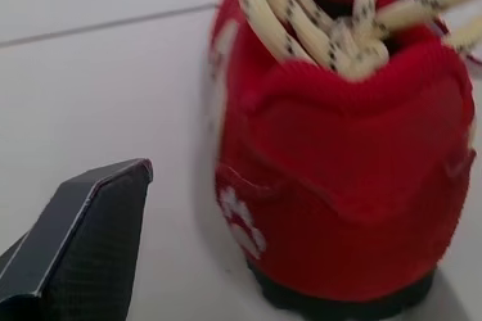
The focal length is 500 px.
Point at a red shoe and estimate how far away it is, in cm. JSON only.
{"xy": [342, 176], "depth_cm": 8.5}
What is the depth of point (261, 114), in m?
0.088
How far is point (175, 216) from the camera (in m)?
0.137
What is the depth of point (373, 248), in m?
0.096
